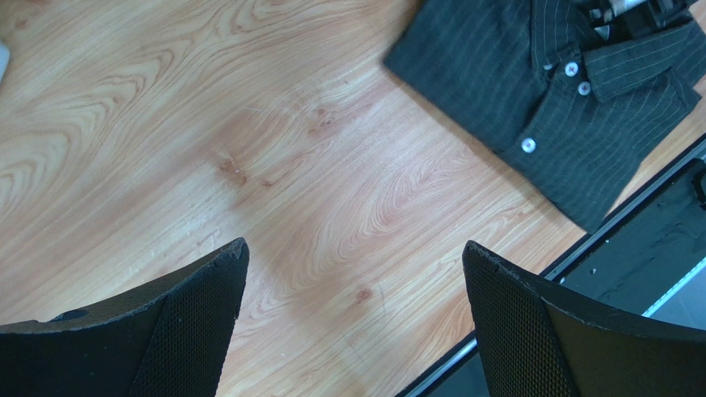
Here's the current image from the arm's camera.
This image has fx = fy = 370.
Measure how far the shirt located at (x=534, y=89) and the surface at (x=41, y=101) are from each other. (Unit: cm) Digits only.
41.2
The surface at (x=345, y=385) and the surface at (x=582, y=352): which is further from the camera?
surface at (x=345, y=385)
Estimate how far from the lens the shirt located at (x=534, y=89) is. (Unit: cm) Digits only.
34.8
Kindly provide the distance between the surface at (x=351, y=330) and the surface at (x=180, y=247). (Unit: cm) Digits only.
17.7
Need depth of the surface at (x=351, y=330) from the camera. (Unit: cm) Digits only.
36.2
How far apart are the surface at (x=345, y=385) and the surface at (x=443, y=238) in real space, point to point, in cm? Digits only.
17.9
